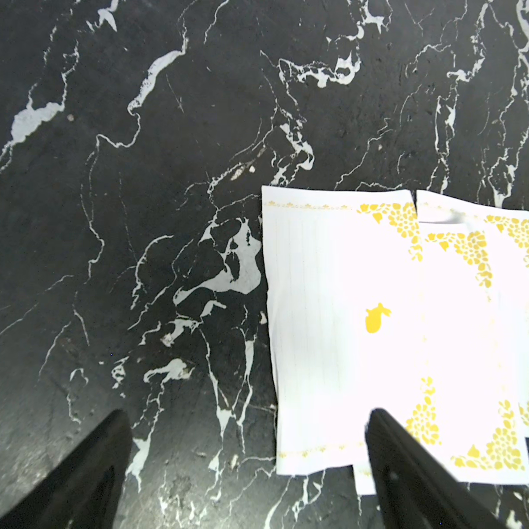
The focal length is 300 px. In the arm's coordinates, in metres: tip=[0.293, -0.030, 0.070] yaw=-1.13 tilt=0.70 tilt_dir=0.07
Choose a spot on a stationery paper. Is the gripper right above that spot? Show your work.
Stationery paper: at (510, 228)
Spot straight below the gripper: (216, 385)
Offset right in the picture ≈ 0.210 m
Offset up in the picture ≈ 0.090 m
Picture right, in the arm's axes = (cos(yaw), sin(yaw)) = (cos(-1.13), sin(-1.13)) = (0.427, -0.904)
Picture up, in the arm's axes = (-sin(yaw), cos(yaw)) = (0.904, 0.427)
Move = offset right * picture right + offset up * picture up = 0.210 * (0.427, -0.904) + 0.090 * (0.904, 0.427) = (0.171, -0.151) m
Goal = tip + move = (0.293, -0.030) + (0.171, -0.151) = (0.464, -0.181) m
Length of the move = sqrt(0.171^2 + (-0.151)^2) = 0.228 m
Lined up (within 0.02 m)? 0.228 >= 0.02, so no
